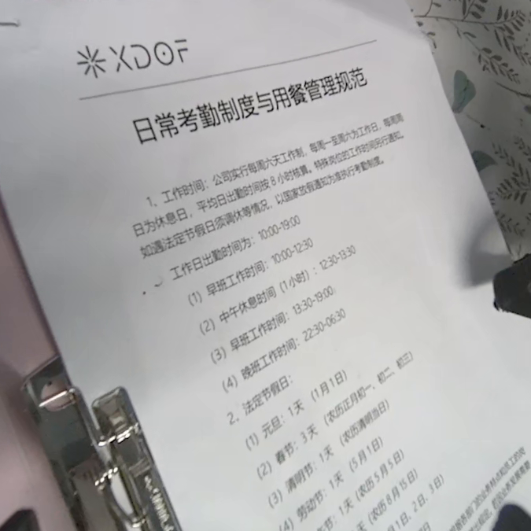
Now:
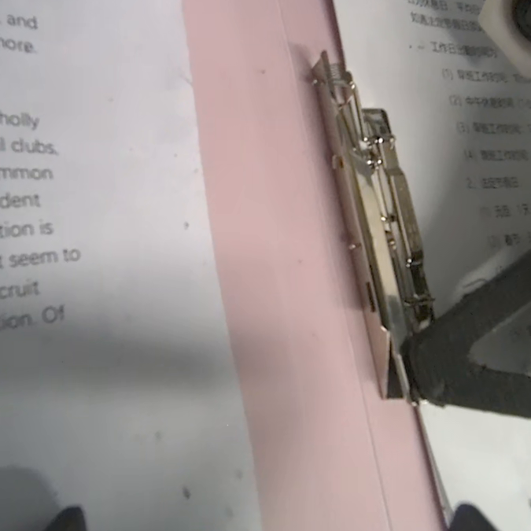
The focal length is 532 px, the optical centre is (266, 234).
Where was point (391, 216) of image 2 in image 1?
[137, 496]
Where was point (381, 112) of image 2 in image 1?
[126, 367]
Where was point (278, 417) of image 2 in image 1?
out of view
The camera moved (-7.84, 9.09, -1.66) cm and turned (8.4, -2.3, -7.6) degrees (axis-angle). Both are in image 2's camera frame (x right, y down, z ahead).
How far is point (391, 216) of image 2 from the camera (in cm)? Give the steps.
In image 1: (137, 496)
Lens distortion: small, but non-square pixels can throw off triangulation
Depth ≈ 15.8 cm
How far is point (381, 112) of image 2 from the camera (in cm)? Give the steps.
In image 1: (126, 367)
Lens distortion: small, but non-square pixels can throw off triangulation
Depth ≈ 17.0 cm
